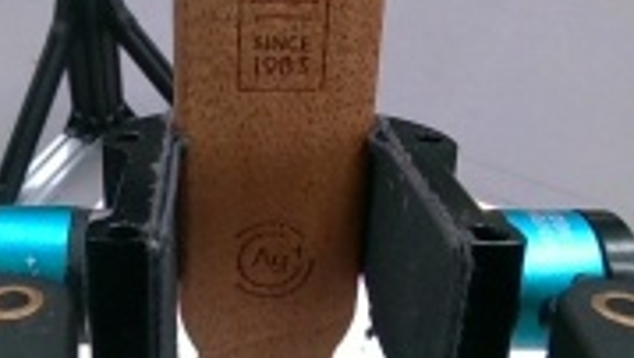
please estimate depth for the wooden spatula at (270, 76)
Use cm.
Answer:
8.9 cm
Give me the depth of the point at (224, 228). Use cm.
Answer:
9.3 cm
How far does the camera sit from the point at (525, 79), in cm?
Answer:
183.2 cm
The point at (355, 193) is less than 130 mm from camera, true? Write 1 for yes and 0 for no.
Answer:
1
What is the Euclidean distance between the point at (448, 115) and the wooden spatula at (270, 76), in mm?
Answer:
1653 mm
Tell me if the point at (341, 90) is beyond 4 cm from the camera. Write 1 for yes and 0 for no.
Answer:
1
